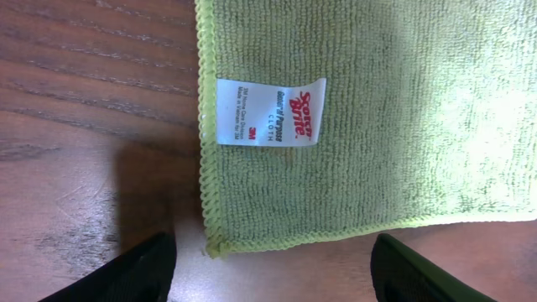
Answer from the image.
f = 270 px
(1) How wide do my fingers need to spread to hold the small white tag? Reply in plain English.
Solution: The real-world width of the small white tag is close to 0.8 in.
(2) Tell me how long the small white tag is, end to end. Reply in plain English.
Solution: The estimated length of the small white tag is 1.4 in.
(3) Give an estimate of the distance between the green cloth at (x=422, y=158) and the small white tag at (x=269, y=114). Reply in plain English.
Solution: The 3D distance between the green cloth at (x=422, y=158) and the small white tag at (x=269, y=114) comes to 2.6 in.
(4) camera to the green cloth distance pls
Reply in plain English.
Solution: Measured from the camera, the green cloth is 4.3 in away.
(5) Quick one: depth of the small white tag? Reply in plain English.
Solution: Relative to the camera, the small white tag sits at a depth of 3.6 in.
